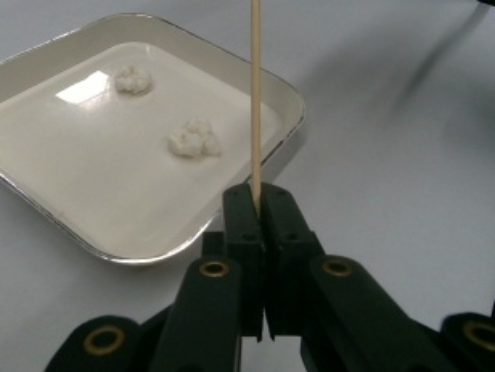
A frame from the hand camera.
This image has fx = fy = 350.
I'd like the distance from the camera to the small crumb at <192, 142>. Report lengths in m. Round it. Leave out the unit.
0.18
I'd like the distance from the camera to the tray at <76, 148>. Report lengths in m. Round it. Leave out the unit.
0.18
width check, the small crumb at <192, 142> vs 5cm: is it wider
No.
